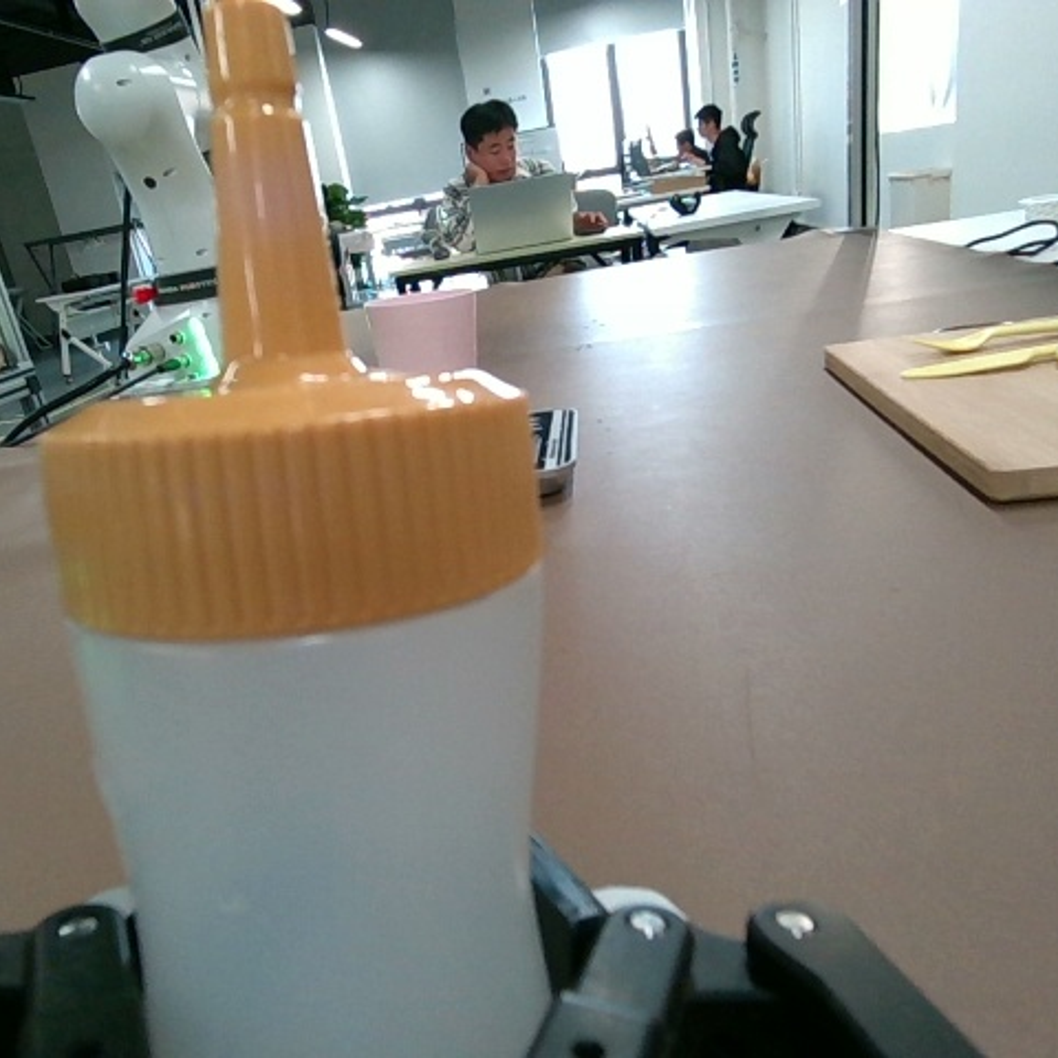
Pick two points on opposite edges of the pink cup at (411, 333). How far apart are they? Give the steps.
Physical span ≈ 6.6 cm
Edge pixels: (372, 336), (473, 329)
Span in the image = √((473 - 372)² + (336 - 329)²) = 101 px
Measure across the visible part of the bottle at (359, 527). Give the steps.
Physical span ≈ 4.6 cm
Edge pixels: (54, 533), (539, 525)
Span in the image = √((539 - 54)² + (533 - 525)²) = 485 px
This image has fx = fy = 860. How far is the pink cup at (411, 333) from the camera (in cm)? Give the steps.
Depth = focal length × physical span / span in the image = 860 × 6.6 / 101 = 56.2 cm
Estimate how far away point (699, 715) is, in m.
0.292
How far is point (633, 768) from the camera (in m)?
0.271
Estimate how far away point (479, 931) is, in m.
0.090
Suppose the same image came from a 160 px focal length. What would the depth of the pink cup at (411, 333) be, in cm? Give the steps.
Depth = focal length × physical span / span in the image = 160 × 6.6 / 101 = 10.5 cm
